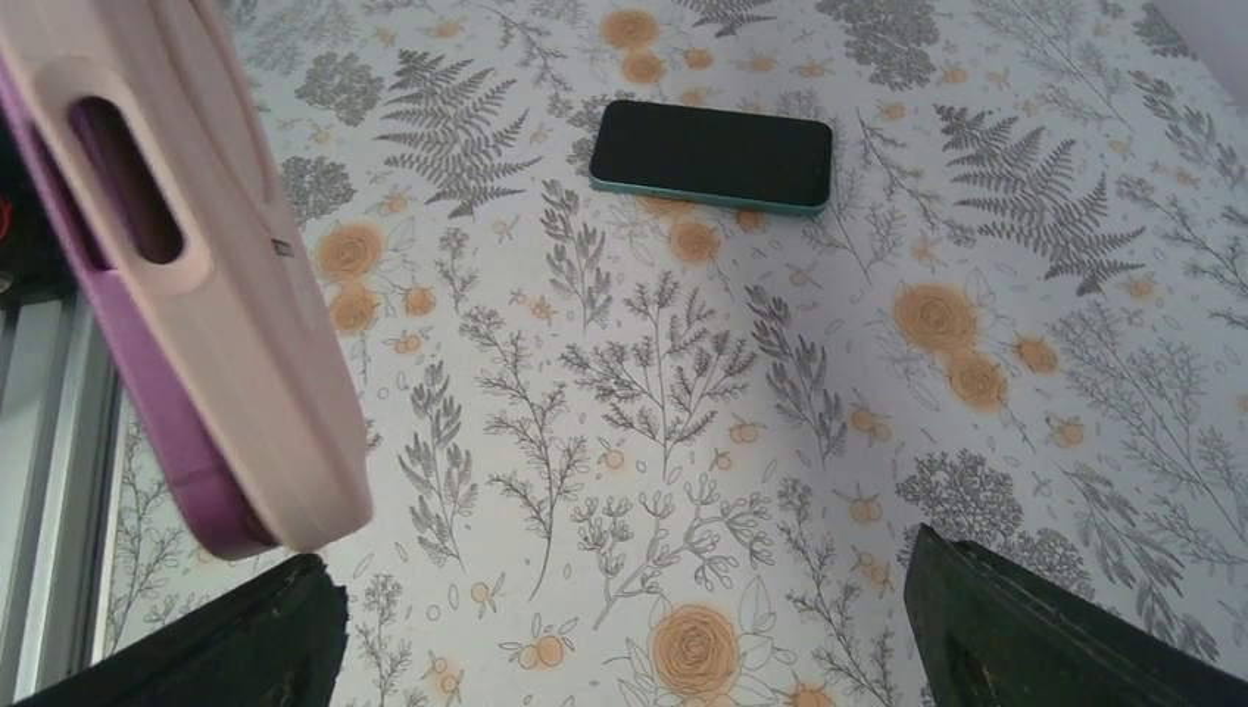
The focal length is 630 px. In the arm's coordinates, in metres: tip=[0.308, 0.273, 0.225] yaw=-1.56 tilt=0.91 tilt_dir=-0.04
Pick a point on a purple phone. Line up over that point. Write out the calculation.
Purple phone: at (205, 492)
Where the gripper would land: (620, 642)
Gap right in the image ≈ -0.057 m
Gap up in the image ≈ 0.009 m
Image right, in the arm's axes = (cos(yaw), sin(yaw)) = (cos(-1.56), sin(-1.56)) = (0.011, -1.000)
Image up, in the arm's axes = (-sin(yaw), cos(yaw)) = (1.000, 0.011)
Move = gap right * image right + gap up * image up = -0.057 * (0.011, -1.000) + 0.009 * (1.000, 0.011) = (0.008, 0.057) m
Target = tip + move = (0.308, 0.273) + (0.008, 0.057) = (0.316, 0.330) m
Length of the move = sqrt(0.008^2 + 0.057^2) = 0.058 m
Already lined up (within 0.02 m)? 0.058 >= 0.02, so no
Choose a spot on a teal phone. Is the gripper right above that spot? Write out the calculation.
Teal phone: at (721, 158)
Where the gripper would land: (620, 642)
Gap right in the image ≈ 0.061 m
Gap up in the image ≈ 0.272 m
Image right, in the arm's axes = (cos(yaw), sin(yaw)) = (cos(-1.56), sin(-1.56)) = (0.011, -1.000)
Image up, in the arm's axes = (-sin(yaw), cos(yaw)) = (1.000, 0.011)
Move = gap right * image right + gap up * image up = 0.061 * (0.011, -1.000) + 0.272 * (1.000, 0.011) = (0.273, -0.058) m
Target = tip + move = (0.308, 0.273) + (0.273, -0.058) = (0.581, 0.215) m
Length of the move = sqrt(0.273^2 + (-0.058)^2) = 0.279 m
Lined up (within 0.02 m)? 0.279 >= 0.02, so no
